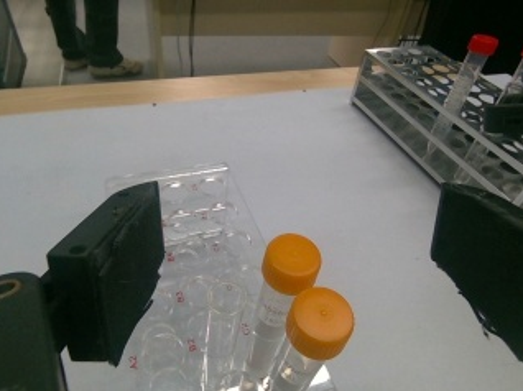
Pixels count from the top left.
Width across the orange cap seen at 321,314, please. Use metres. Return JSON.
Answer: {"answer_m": 0.02}
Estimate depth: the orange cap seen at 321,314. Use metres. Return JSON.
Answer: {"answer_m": 0.11}
